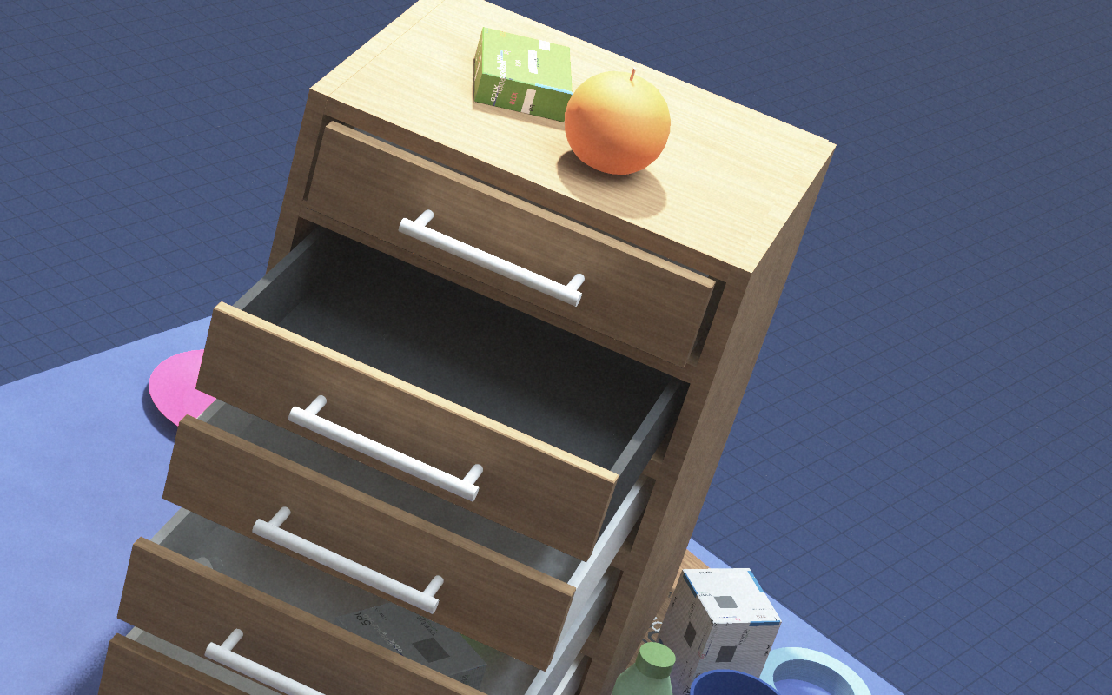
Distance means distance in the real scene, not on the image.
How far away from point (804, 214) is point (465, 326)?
0.292 metres

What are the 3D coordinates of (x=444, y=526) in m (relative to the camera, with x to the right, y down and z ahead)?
(-0.087, 0.138, 1.893)

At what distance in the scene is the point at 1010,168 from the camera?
5.376 meters

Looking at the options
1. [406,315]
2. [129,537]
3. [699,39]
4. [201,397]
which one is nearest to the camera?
[406,315]

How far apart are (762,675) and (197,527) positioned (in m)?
0.533

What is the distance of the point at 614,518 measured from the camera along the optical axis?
1859 millimetres

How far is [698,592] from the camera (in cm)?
204.5

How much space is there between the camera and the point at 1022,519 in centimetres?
417.7

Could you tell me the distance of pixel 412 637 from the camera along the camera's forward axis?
6.145 feet

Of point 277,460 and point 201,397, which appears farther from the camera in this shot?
point 201,397

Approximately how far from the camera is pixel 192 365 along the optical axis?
2.325 m

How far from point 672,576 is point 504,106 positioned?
521mm

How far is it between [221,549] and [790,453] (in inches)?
91.01

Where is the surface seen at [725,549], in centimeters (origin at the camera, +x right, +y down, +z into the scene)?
(26.9, 32.0, 386.8)

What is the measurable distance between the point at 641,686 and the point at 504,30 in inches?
21.65

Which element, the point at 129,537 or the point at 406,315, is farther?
the point at 129,537

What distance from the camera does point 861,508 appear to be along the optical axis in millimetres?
4071

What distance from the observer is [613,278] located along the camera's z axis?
71.35 inches

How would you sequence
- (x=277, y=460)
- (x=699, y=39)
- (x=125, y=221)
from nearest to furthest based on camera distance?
(x=277, y=460)
(x=125, y=221)
(x=699, y=39)

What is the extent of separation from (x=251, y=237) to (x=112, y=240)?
10.04 inches

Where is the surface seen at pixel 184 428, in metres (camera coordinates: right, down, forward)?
(-0.273, 0.060, 1.794)

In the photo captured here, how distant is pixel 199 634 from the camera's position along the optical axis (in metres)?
1.824

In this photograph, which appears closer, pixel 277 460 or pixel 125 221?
pixel 277 460
